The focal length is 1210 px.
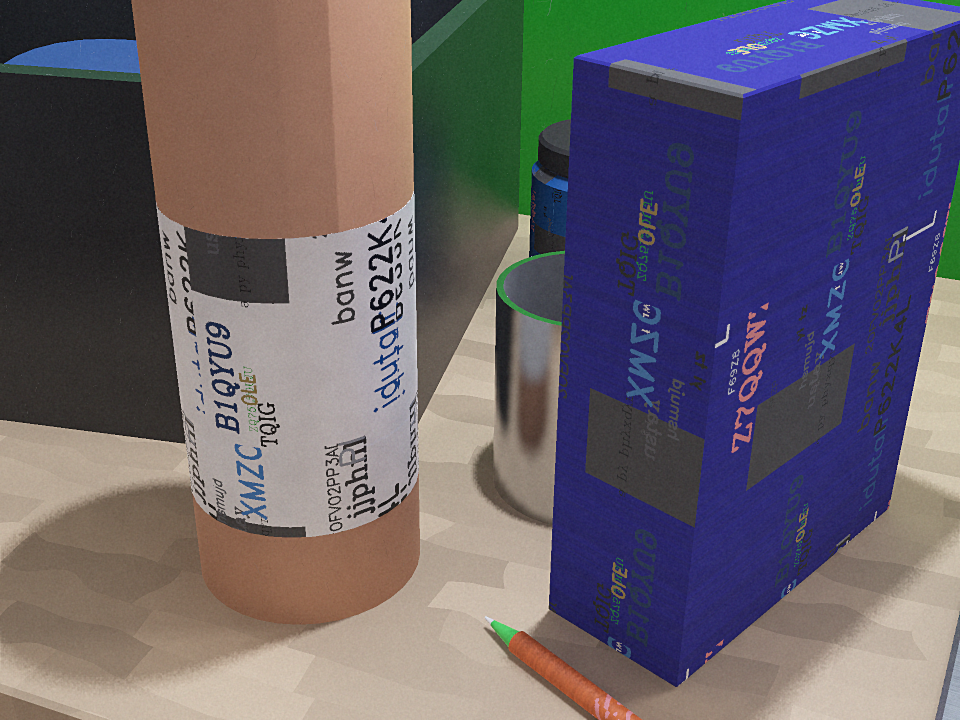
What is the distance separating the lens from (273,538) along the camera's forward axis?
43.4 cm

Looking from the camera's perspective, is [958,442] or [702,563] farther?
[958,442]

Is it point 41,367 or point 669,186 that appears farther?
point 41,367

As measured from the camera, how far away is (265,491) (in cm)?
42.5

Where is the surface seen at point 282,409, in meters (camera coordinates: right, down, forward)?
(-0.067, 0.017, 0.408)

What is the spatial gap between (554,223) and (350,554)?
260mm

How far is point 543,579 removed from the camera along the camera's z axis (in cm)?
47.7

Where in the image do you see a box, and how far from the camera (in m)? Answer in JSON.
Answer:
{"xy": [742, 308], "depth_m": 0.365}

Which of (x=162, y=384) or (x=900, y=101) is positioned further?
(x=162, y=384)

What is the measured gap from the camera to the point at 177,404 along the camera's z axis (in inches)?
21.80

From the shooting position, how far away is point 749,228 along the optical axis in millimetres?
351

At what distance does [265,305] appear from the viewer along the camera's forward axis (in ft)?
1.280

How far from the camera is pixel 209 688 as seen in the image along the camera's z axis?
42.2 centimetres

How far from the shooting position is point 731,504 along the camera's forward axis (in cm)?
40.5

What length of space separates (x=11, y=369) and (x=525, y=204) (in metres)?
0.578

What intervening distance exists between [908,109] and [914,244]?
61 mm

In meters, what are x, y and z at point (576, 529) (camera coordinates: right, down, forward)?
(0.035, 0.061, 0.433)

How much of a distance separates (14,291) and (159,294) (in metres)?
0.071
